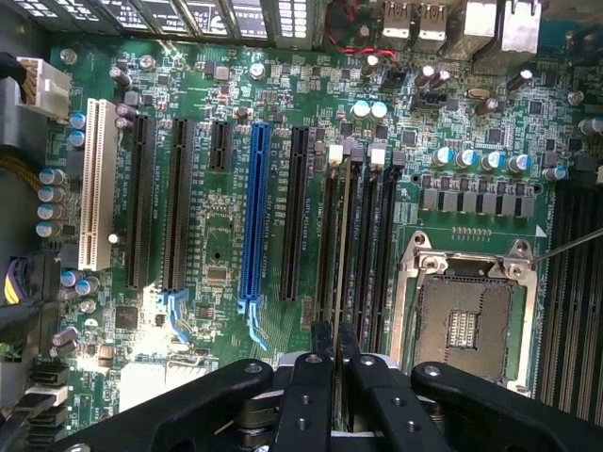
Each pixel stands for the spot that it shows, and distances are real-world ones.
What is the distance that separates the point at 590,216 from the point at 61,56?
0.291 meters

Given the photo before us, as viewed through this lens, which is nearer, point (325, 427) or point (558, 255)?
point (325, 427)

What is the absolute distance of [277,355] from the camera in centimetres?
20.0

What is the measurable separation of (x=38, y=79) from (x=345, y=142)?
14.8 cm

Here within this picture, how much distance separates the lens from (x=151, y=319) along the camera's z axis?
0.652 ft

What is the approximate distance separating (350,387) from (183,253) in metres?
0.118

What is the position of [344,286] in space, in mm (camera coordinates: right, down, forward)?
(23, 30, 197)

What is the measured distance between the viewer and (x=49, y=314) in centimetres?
18.9

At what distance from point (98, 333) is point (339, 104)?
0.586 ft

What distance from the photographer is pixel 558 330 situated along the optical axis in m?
0.199

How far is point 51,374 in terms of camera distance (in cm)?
19.3

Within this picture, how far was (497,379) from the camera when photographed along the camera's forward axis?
0.200m

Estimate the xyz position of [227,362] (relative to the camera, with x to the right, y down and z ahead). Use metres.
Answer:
(-0.040, 0.071, 0.200)

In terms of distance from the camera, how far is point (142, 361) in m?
0.201

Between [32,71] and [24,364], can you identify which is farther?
[24,364]

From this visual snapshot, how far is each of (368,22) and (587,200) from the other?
0.147 meters

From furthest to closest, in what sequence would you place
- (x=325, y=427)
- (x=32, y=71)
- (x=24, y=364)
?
(x=24, y=364) > (x=32, y=71) > (x=325, y=427)

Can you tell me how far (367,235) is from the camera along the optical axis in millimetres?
194

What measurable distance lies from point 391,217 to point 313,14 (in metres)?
0.102

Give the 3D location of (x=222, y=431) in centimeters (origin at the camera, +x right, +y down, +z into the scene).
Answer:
(-2.0, 5.2, 9.4)

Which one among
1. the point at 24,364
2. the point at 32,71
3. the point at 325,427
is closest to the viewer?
the point at 325,427

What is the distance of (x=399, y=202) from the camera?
0.649ft
